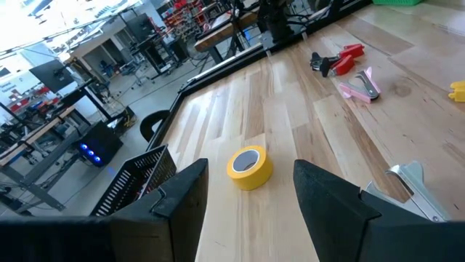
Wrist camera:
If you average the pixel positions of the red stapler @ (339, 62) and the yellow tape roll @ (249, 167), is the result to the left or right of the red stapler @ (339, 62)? left
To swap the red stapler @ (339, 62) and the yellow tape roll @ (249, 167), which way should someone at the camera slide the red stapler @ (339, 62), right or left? left
